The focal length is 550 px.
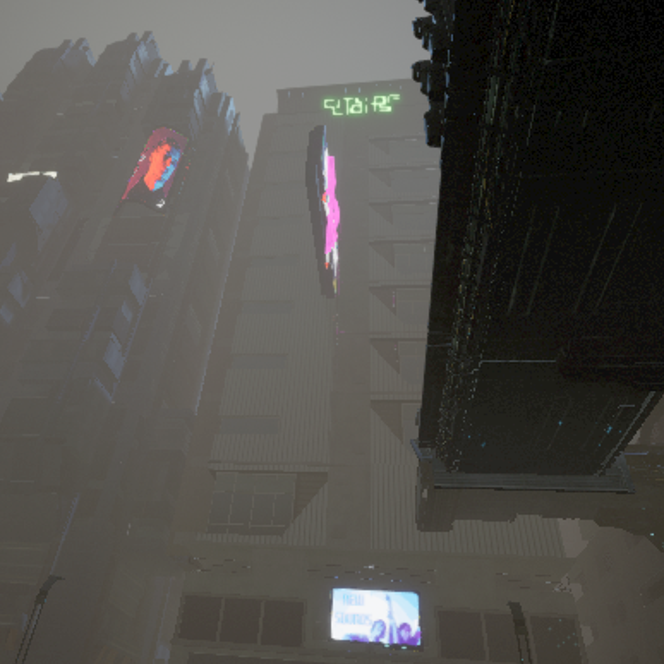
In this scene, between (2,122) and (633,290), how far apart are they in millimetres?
82592

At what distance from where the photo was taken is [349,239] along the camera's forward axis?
5493 centimetres

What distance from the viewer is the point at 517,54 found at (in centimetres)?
719

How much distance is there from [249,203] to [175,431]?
30.1 m

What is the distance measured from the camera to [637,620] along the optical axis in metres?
34.6

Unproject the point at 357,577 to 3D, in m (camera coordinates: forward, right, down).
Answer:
(38.72, 1.61, 16.61)

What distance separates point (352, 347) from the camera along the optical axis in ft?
154

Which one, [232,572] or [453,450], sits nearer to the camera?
[453,450]

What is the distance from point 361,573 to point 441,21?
36.9 m

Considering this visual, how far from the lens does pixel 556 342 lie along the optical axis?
11787 mm

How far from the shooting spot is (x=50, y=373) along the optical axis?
43.3 m

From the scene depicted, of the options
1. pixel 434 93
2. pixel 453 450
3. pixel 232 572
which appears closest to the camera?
pixel 434 93

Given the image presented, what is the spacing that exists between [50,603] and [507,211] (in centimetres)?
3953

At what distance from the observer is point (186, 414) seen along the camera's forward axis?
155ft

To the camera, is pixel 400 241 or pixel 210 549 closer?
pixel 210 549

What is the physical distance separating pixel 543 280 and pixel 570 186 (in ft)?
7.03

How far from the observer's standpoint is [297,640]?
34146 mm

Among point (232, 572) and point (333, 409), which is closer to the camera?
point (232, 572)

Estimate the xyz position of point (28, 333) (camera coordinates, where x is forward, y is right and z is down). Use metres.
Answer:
(50.64, -29.06, 0.05)

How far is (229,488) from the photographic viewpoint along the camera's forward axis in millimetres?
40674

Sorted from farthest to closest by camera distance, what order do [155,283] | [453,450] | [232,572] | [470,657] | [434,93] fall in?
[155,283] > [232,572] > [470,657] > [453,450] > [434,93]

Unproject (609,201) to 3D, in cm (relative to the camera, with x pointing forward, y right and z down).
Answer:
(884, 434, -208)

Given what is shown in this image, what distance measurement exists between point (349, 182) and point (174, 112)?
2486cm
